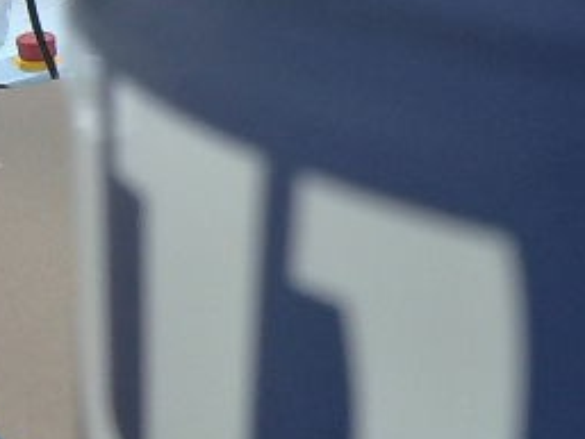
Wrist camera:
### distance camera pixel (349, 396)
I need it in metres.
0.149 m

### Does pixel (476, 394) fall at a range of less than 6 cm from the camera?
Nope

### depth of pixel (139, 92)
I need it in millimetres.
191 mm

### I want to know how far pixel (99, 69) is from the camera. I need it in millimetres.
202 mm

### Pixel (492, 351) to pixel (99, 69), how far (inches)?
3.9 in

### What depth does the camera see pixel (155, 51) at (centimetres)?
18.7 cm

